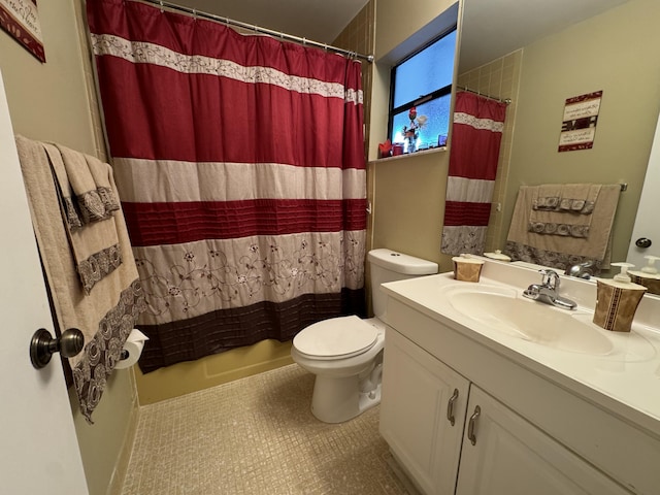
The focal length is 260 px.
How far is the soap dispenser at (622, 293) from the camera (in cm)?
74.8
